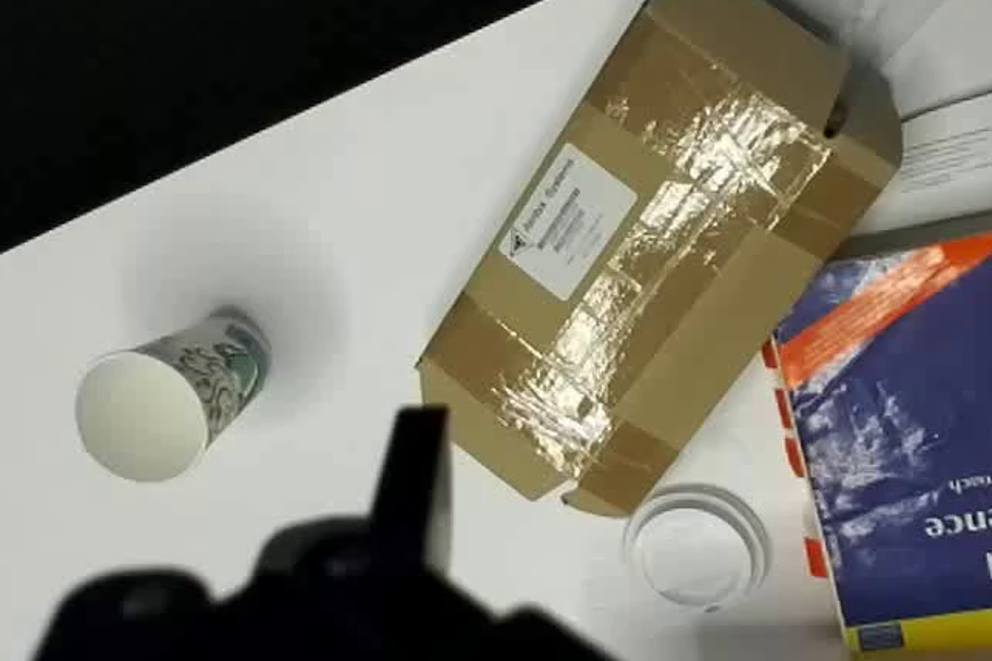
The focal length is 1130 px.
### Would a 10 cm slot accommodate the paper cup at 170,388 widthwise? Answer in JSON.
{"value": true}

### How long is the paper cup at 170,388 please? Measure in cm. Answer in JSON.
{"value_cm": 12.2}

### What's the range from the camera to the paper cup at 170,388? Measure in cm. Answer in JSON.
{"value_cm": 66.0}

